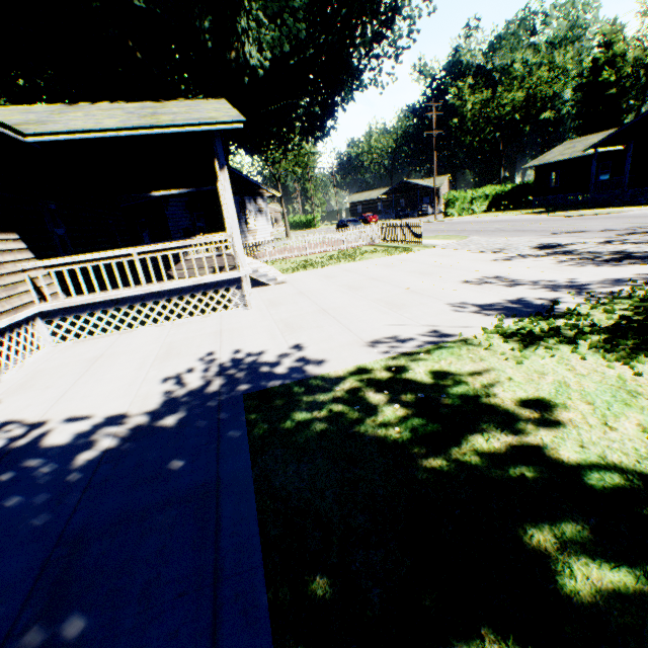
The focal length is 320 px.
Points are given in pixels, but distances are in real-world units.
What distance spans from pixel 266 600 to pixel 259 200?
1106 inches

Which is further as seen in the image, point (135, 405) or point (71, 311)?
point (71, 311)

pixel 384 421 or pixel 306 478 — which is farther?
pixel 384 421

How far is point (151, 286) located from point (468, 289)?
802cm

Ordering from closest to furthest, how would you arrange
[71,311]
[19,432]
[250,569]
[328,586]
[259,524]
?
[328,586], [250,569], [259,524], [19,432], [71,311]

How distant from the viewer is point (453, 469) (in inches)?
109

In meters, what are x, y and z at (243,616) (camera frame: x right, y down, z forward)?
(-0.48, 1.75, 1.94)

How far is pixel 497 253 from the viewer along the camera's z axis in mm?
12297

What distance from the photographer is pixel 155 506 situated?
9.25 ft

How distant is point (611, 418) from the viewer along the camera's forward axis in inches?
122

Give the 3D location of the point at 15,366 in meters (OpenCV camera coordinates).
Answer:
(-6.42, 0.87, 6.74)

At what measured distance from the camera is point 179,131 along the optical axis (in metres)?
7.11

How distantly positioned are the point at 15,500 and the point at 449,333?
19.3 feet

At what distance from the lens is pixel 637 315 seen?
17.3 feet

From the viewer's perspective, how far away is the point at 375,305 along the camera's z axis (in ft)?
25.8

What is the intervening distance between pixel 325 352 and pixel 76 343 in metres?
6.74

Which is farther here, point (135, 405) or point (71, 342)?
point (71, 342)

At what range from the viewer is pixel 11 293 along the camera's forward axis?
22.8 feet

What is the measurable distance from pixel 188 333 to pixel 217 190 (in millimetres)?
14202

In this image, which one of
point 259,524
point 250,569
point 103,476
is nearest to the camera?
point 250,569

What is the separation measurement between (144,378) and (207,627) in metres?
4.39

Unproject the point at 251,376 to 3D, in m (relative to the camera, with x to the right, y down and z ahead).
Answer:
(-1.12, 0.81, 5.03)

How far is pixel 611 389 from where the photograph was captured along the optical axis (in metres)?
3.54
